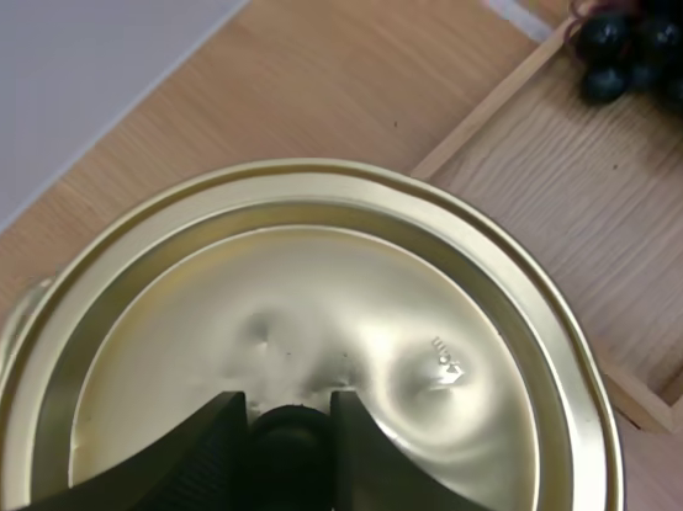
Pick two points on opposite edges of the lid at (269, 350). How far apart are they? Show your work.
Real span ≈ 17.4 cm
Endpoints: (28, 320), (603, 393)
Span in the image = √((603 − 28)² + (393 − 320)²) = 580 px
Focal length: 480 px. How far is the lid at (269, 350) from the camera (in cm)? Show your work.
Depth = focal length × real span / span in the image = 480 × 17.4 / 580 = 14.4 cm
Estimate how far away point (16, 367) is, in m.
0.138
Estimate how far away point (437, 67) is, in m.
0.263
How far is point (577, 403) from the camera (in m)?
0.146
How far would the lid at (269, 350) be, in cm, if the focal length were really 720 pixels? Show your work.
Depth = focal length × real span / span in the image = 720 × 17.4 / 580 = 21.6 cm
